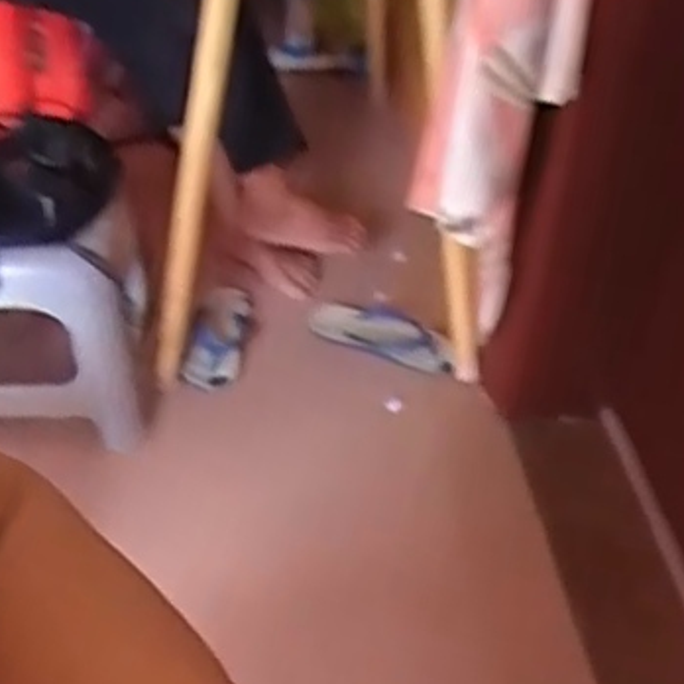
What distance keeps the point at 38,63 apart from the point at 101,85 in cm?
26.2

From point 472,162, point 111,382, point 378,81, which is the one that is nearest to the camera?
point 472,162

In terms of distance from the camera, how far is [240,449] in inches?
65.27

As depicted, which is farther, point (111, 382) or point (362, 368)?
point (362, 368)

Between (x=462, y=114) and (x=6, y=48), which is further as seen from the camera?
(x=6, y=48)

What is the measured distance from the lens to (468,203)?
1307mm

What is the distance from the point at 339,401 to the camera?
1696mm

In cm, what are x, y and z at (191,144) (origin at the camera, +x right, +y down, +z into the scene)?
(-20.7, -27.1, 151.4)

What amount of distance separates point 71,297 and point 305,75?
1.05 m

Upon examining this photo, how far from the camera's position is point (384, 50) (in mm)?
2085

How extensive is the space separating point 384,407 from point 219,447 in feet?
0.85

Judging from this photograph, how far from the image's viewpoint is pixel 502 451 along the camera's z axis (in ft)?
5.31

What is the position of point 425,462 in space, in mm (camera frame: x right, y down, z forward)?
(126, 182, 1643)

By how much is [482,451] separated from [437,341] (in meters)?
0.19

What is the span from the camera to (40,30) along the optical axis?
1856mm

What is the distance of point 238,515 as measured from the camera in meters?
1.63

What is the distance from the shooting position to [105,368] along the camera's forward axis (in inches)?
54.57

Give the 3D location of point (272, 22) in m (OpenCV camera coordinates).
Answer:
(-0.146, -0.665, 2.310)

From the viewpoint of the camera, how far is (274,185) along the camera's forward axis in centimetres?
176.0

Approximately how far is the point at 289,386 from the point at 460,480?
305mm

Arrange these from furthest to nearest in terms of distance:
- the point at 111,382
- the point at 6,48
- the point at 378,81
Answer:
the point at 378,81, the point at 6,48, the point at 111,382

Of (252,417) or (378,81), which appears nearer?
(252,417)

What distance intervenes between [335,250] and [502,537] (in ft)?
1.83
